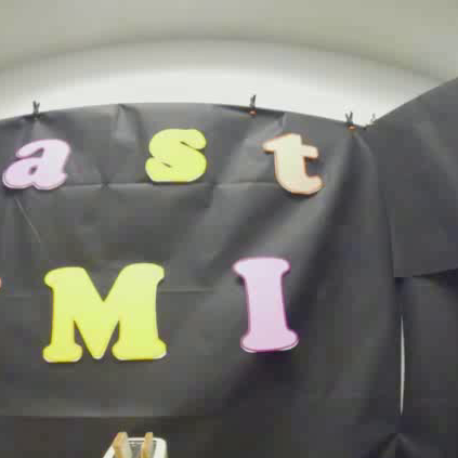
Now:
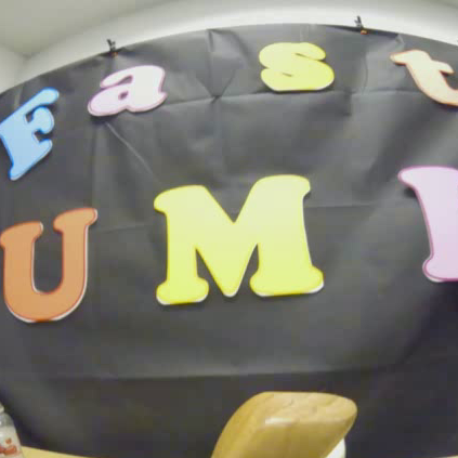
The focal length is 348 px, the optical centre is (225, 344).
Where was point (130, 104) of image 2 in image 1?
[36, 181]
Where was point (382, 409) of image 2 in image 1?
[210, 444]
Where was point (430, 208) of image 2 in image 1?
[252, 294]
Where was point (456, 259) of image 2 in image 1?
[268, 334]
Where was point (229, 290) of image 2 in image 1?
[96, 354]
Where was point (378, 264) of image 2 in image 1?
[208, 338]
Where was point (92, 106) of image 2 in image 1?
[6, 177]
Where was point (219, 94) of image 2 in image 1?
[108, 180]
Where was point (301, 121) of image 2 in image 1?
[168, 212]
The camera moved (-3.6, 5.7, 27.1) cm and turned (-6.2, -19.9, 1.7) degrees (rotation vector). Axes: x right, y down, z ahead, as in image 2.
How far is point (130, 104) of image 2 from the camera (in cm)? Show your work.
In image 1: (36, 181)
Lens distortion: too large to triangulate
Depth by eye ≈ 70.9 cm
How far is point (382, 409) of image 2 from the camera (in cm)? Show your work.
In image 1: (210, 444)
Lens distortion: too large to triangulate
Depth by eye ≈ 66.5 cm
